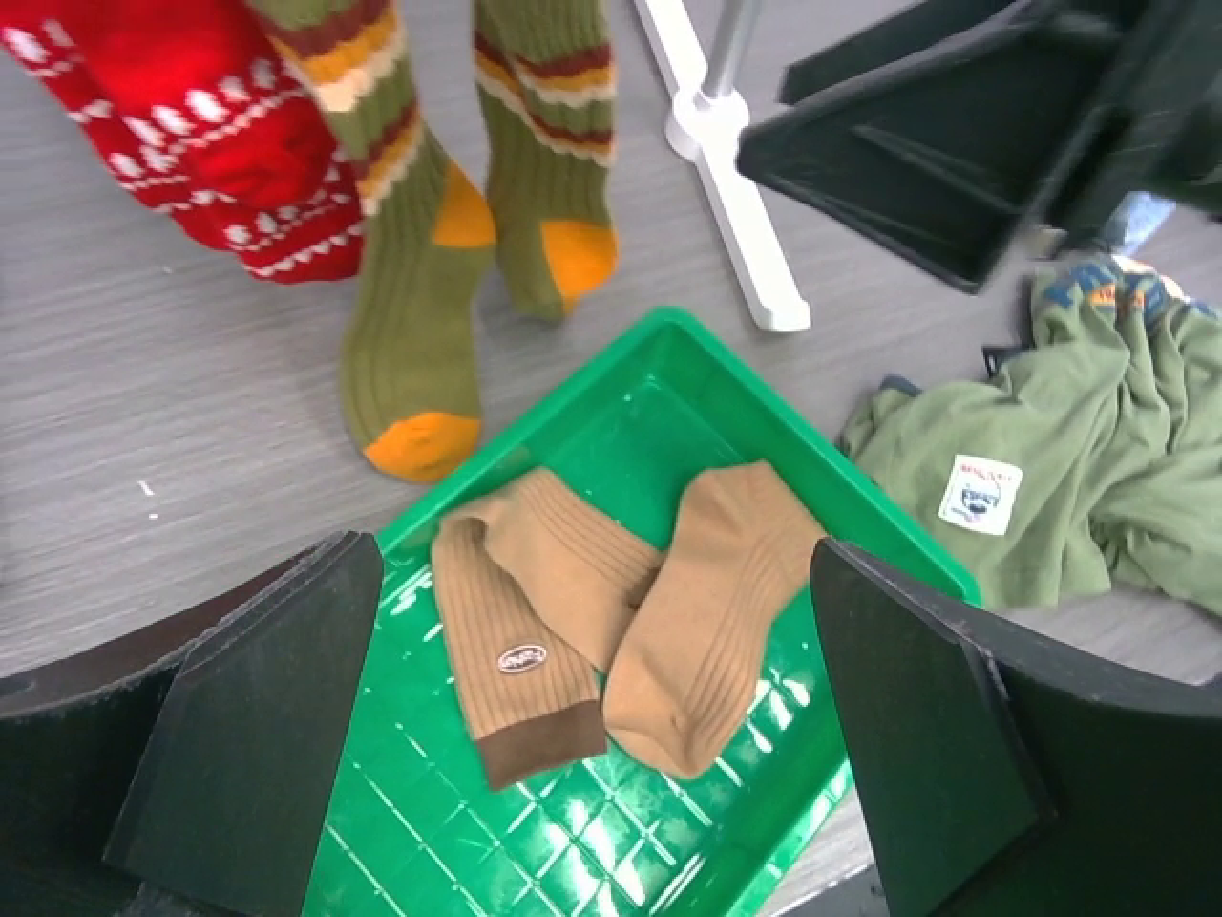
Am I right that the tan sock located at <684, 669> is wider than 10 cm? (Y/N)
N
